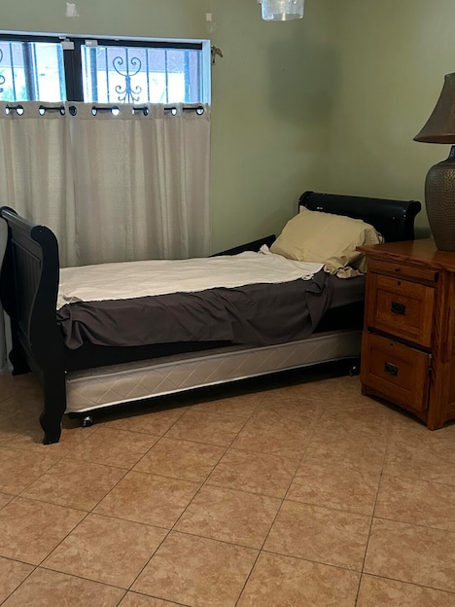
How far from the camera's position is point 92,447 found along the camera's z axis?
261 cm

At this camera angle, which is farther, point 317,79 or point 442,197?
point 317,79

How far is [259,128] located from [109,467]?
2478 mm

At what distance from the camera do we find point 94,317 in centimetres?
263

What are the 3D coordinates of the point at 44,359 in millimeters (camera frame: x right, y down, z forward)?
(-794, 242, 2535)

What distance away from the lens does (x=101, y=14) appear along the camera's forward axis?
337cm

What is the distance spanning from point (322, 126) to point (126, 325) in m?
2.28

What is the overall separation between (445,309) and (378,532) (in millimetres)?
1037

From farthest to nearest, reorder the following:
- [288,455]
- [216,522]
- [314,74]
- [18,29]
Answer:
[314,74]
[18,29]
[288,455]
[216,522]

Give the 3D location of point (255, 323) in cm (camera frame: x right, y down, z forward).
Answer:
(14, 10, 298)

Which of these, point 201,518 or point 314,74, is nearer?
point 201,518

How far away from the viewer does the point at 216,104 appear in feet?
12.4

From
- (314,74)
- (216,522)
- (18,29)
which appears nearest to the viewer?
(216,522)

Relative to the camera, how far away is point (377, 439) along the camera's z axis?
2.72m

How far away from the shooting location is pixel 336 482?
2.37m

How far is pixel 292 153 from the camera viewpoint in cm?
410

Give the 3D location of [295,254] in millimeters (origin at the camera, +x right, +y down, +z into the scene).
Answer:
(401, -294, 3577)

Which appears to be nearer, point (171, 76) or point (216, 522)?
point (216, 522)

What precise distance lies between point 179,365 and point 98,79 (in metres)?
1.85

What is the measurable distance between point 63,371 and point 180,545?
3.21 feet

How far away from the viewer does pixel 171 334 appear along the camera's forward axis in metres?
2.79

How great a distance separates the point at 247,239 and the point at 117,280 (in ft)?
4.15

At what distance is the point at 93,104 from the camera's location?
341cm
